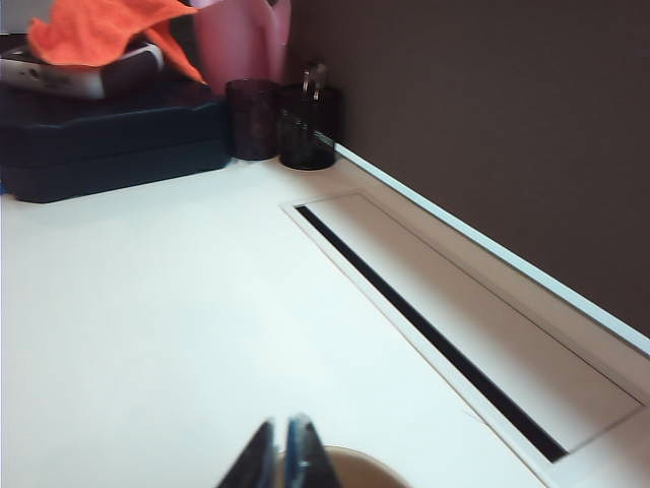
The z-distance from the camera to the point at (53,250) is 44.9 centimetres.
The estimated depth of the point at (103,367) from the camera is 32.4 centimetres.
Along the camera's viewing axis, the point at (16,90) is 58.2 centimetres out.
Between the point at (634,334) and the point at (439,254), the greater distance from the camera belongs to the point at (439,254).
